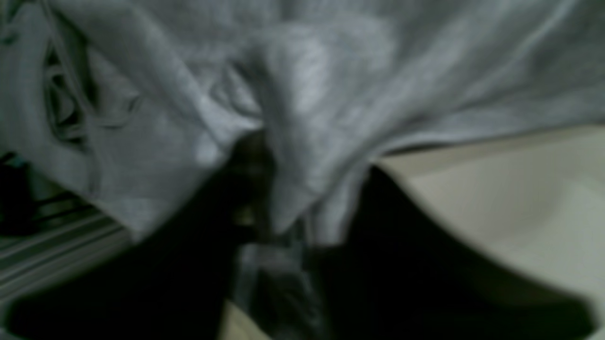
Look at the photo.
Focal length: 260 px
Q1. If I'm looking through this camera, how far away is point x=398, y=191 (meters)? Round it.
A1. 0.08 m

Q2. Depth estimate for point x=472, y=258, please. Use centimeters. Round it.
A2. 5 cm

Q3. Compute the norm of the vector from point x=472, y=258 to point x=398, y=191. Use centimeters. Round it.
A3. 3 cm

